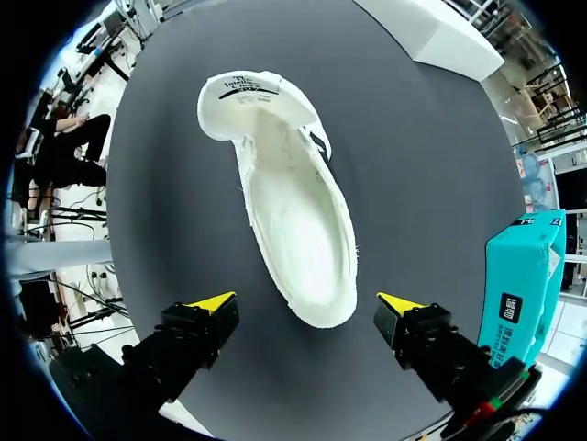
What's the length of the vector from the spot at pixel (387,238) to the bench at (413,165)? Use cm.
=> 11.7 cm
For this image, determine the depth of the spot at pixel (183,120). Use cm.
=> 22.8 cm
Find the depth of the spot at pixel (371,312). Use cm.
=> 23.6 cm
